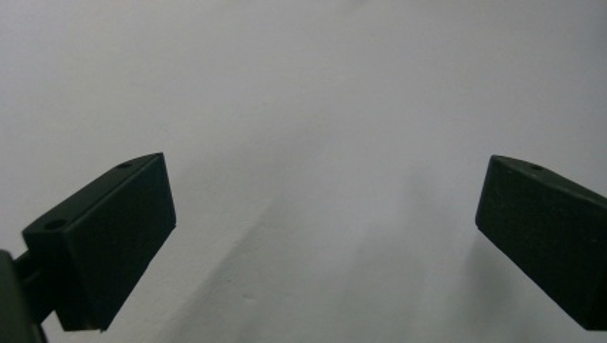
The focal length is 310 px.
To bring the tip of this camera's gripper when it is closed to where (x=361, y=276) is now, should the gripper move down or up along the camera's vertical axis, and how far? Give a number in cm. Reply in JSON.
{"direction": "down", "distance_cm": 3.7}

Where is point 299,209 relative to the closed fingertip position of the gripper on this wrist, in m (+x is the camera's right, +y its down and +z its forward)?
(-0.011, 0.014, 0.020)

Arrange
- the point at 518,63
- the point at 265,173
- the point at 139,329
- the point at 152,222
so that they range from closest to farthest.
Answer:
the point at 152,222
the point at 139,329
the point at 265,173
the point at 518,63

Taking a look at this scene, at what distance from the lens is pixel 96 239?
0.199ft

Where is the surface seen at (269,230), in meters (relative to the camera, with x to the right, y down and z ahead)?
(-0.014, 0.024, 0.127)

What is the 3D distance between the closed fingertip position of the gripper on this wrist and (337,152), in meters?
0.036

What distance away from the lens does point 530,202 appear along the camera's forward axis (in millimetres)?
67

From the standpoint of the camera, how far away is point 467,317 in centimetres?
10.4

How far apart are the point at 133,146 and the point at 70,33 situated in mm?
136

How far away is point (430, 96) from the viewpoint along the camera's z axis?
0.160 m

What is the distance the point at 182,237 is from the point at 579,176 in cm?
16.8

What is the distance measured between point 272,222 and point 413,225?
5.7 cm

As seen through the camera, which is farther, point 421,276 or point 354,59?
point 354,59

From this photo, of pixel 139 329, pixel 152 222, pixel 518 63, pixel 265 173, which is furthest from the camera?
pixel 518 63

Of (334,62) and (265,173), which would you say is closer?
(265,173)

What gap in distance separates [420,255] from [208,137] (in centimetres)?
11.2

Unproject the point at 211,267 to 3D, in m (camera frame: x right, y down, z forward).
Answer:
(-0.036, 0.038, 0.121)

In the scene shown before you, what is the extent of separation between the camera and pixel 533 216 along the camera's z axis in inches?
2.65

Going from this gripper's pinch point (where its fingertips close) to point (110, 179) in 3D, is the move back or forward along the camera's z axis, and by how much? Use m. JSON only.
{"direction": "back", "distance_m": 0.038}

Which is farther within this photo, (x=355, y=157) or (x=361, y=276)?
(x=355, y=157)

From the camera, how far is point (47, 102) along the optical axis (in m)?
0.183

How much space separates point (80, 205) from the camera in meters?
0.062

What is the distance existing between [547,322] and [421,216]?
5.1cm

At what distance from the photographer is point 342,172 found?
0.140 meters

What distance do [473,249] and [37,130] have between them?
0.737 feet

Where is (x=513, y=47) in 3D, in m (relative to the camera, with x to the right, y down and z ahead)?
(0.119, -0.071, 0.175)

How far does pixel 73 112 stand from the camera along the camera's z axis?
177mm
